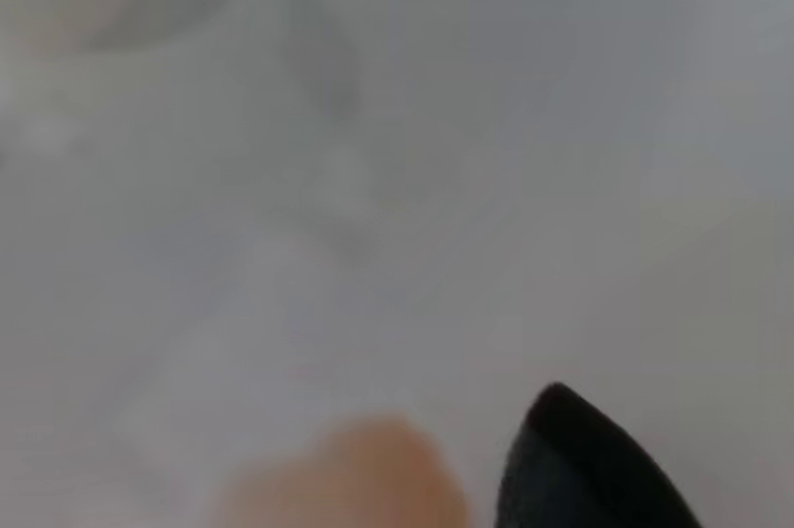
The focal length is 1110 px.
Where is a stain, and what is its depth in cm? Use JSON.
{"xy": [343, 508], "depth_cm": 24.3}
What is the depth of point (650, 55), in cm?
29.0
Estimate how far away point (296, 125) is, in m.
0.29
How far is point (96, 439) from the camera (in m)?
0.26
